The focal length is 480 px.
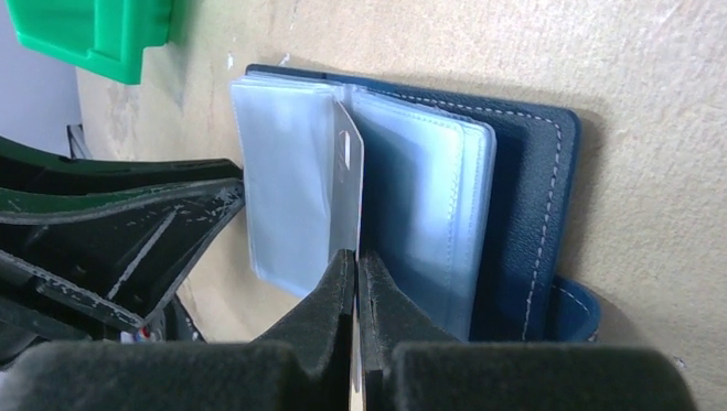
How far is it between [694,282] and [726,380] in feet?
0.069

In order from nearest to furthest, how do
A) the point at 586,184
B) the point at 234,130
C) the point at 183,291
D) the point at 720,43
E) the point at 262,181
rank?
the point at 720,43, the point at 586,184, the point at 262,181, the point at 234,130, the point at 183,291

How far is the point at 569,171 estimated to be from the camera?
0.109m

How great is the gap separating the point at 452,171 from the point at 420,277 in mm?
35

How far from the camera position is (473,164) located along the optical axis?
0.119 metres

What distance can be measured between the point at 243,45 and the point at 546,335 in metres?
0.186

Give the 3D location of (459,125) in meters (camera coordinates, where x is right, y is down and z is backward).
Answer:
(0.024, -0.020, -0.120)

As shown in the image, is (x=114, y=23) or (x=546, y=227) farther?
(x=114, y=23)

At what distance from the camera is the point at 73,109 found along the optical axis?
641 mm

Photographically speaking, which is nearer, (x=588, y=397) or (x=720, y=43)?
(x=588, y=397)

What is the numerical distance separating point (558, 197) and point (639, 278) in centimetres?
2.5

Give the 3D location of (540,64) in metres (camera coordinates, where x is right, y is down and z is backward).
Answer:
(0.043, -0.034, -0.116)

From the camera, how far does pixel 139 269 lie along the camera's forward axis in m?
0.220

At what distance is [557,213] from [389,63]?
7.4 cm

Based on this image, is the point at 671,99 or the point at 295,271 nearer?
the point at 671,99

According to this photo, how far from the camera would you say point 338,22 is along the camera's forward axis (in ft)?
0.563

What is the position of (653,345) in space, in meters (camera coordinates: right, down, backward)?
(0.066, 0.032, -0.108)

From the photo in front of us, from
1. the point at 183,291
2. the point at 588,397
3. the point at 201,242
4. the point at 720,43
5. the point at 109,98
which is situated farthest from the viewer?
the point at 109,98

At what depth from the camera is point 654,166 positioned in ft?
0.330

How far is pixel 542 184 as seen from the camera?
0.376 ft

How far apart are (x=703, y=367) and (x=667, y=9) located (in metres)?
0.075

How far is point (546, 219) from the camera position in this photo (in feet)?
0.378

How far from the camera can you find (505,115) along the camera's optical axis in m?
0.120
